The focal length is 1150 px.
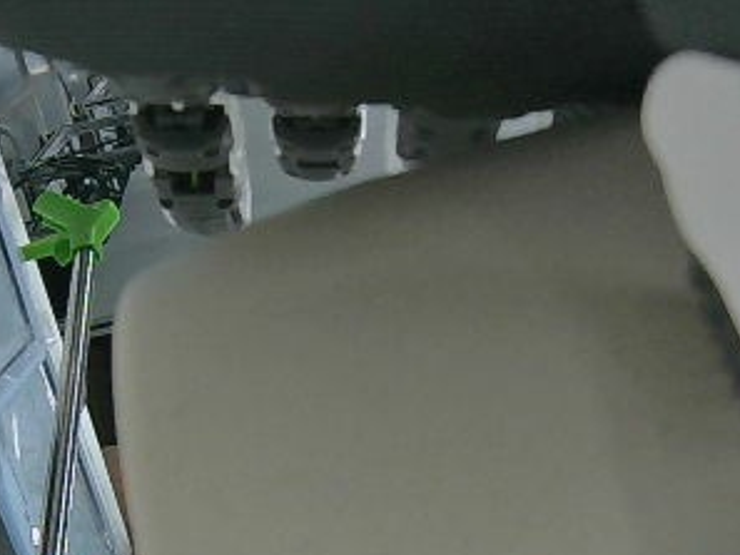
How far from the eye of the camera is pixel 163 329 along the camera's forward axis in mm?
121

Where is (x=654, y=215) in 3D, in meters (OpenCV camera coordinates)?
(0.026, -0.006, 0.108)

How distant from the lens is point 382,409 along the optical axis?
0.109m

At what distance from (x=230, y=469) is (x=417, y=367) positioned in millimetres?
22

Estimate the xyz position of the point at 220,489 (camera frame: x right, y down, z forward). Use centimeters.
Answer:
(-1.5, 2.1, 11.4)

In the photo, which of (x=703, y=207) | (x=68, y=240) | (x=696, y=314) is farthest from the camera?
(x=68, y=240)

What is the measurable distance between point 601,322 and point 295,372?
3.0cm

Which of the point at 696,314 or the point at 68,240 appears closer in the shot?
the point at 696,314

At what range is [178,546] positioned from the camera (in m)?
0.116

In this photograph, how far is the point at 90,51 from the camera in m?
0.093

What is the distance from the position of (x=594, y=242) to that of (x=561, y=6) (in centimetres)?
2.7

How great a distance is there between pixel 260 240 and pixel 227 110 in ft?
0.114

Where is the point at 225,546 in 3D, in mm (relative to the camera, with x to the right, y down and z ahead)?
(-15, 27, 114)

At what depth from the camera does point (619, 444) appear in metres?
0.104

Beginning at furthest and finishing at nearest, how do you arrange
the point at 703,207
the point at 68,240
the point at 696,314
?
the point at 68,240 → the point at 696,314 → the point at 703,207

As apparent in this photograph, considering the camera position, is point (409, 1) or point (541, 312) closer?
point (409, 1)

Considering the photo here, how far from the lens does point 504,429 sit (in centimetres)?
10.6

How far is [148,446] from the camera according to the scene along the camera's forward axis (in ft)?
0.387

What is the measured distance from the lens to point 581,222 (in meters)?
0.110

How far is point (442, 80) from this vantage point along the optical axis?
9.9cm

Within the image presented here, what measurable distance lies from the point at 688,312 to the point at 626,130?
20 mm
